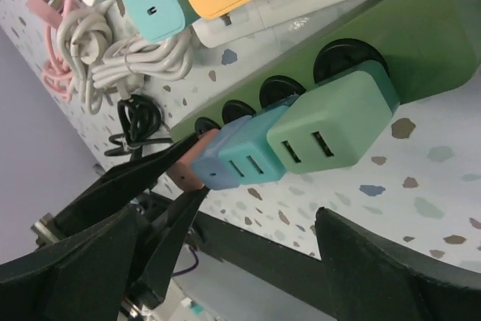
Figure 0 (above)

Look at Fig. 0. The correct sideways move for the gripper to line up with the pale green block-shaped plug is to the right.
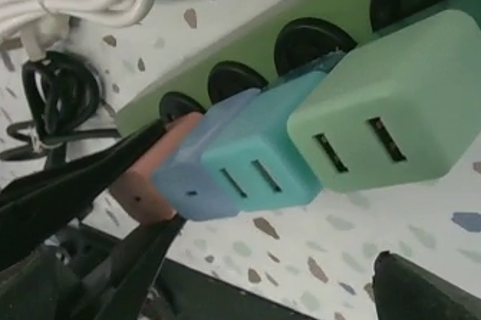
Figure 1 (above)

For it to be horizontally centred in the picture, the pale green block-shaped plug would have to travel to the left.
